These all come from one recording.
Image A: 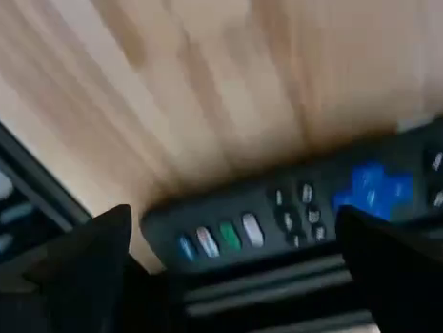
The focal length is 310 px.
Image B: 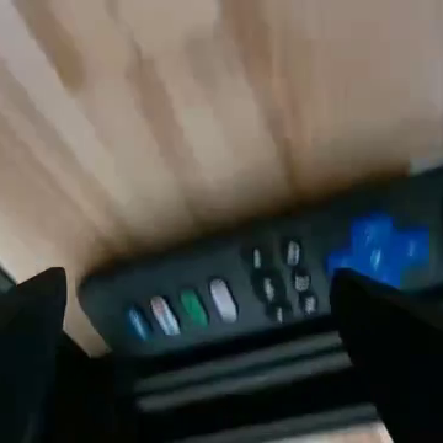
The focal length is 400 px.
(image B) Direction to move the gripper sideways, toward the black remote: right.
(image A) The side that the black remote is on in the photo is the right.
